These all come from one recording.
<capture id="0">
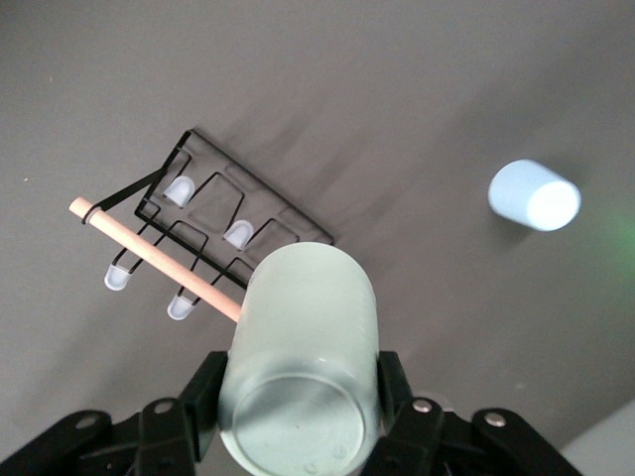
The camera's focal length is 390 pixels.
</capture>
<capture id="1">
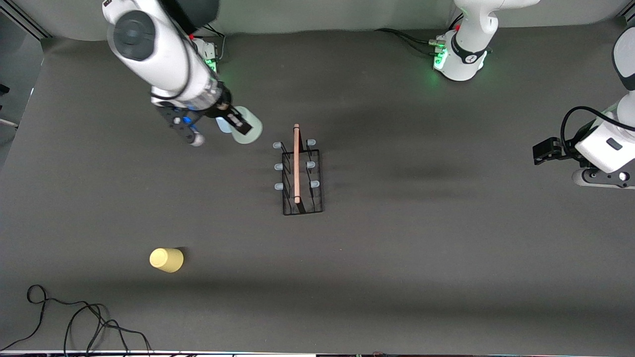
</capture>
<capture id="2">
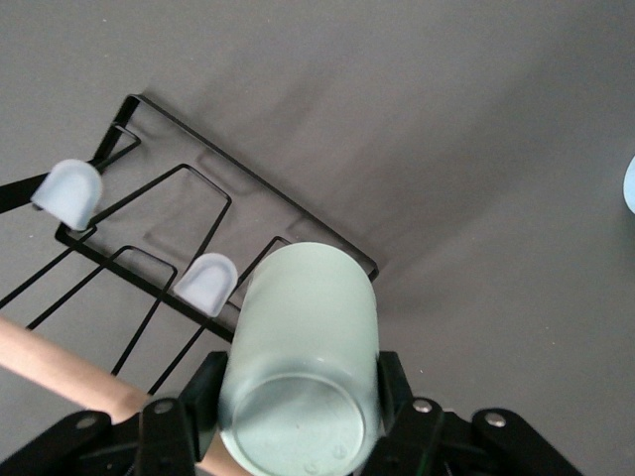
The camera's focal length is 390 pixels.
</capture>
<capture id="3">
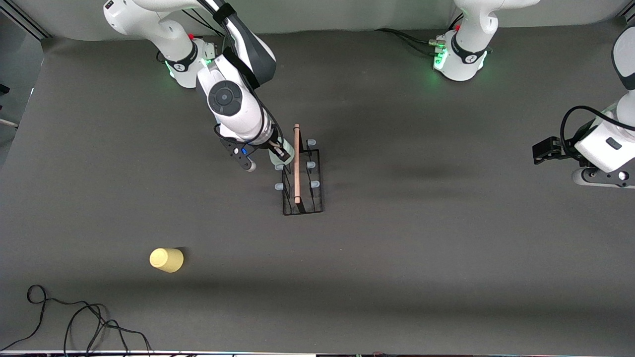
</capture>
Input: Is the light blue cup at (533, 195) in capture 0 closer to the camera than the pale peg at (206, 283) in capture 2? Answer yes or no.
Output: No
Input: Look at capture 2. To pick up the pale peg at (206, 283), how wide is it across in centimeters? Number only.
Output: 1.9
